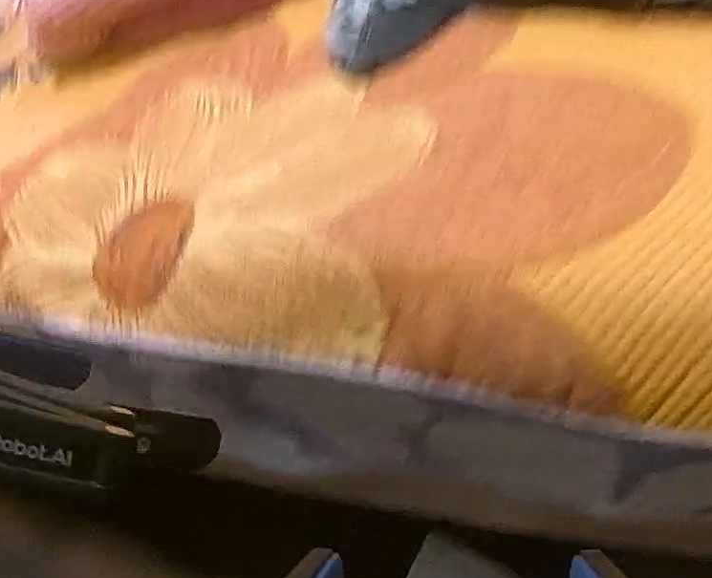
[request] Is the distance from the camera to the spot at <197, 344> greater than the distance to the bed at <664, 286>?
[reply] yes
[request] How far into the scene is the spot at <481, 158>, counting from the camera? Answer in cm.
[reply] 33.9 cm
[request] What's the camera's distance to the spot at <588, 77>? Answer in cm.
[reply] 35.7 cm
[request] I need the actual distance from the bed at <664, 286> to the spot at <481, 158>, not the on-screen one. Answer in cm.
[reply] 11.6 cm
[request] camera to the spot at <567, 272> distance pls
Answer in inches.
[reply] 11.1 in
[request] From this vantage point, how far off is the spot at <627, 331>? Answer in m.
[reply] 0.266 m
